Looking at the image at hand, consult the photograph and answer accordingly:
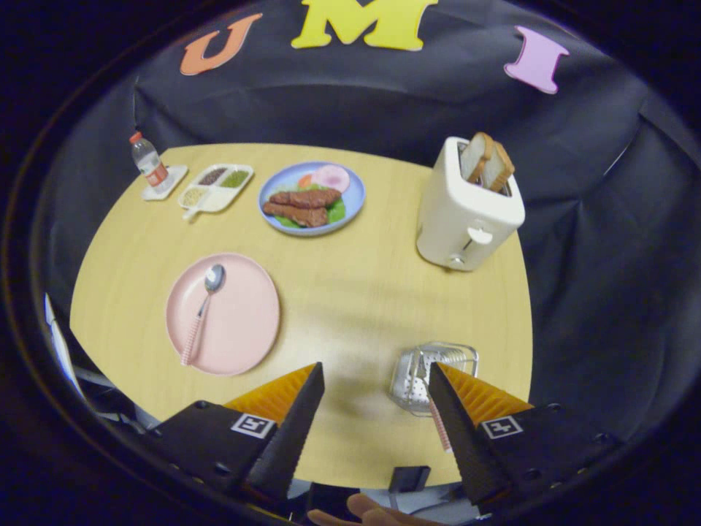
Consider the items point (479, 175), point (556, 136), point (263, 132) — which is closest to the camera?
point (479, 175)

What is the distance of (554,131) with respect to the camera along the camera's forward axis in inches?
14.43

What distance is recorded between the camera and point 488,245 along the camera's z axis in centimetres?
30.7

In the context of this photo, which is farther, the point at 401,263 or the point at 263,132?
the point at 263,132

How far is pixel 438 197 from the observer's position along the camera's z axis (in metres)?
0.31

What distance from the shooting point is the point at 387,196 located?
1.593ft

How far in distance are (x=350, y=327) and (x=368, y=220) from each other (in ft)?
0.77

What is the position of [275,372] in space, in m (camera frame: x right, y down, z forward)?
(-0.115, 0.180, 0.295)

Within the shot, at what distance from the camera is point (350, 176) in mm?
475

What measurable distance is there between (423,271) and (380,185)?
0.831 feet

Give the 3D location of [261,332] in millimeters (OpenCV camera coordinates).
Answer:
(-134, 114, 316)

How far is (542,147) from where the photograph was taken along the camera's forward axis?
1.452ft

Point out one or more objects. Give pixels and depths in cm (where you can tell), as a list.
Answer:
- spoon (201, 311): 32.2 cm
- wire cutlery holder (423, 377)
- small bottle (148, 161)
- divided snack tray (215, 188): 44.6 cm
- white toaster (466, 211): 27.0 cm
- pink plate (244, 328): 32.0 cm

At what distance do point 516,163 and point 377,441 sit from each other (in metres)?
0.88

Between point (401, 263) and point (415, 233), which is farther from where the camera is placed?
point (415, 233)

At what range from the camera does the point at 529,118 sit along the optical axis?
0.39 metres

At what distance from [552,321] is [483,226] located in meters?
0.77

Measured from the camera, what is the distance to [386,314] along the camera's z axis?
349mm
